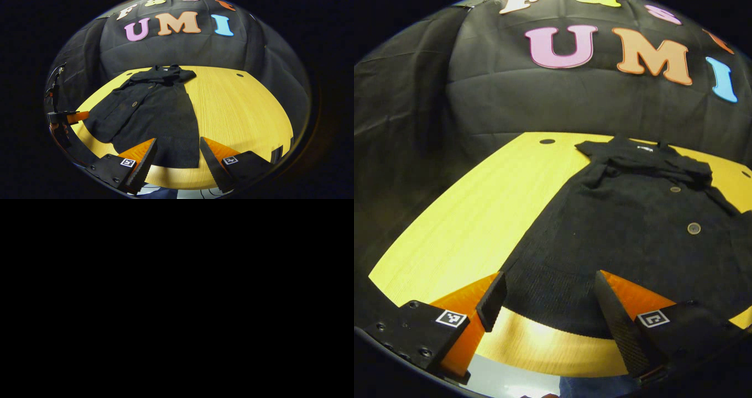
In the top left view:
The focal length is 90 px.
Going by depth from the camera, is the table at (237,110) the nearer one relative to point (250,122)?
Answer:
No.
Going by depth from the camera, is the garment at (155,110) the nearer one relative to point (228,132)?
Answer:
No.
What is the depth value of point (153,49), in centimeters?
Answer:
60.4
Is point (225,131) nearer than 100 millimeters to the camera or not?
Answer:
No.
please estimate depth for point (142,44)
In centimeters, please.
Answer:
57.9
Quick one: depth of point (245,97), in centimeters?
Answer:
26.4
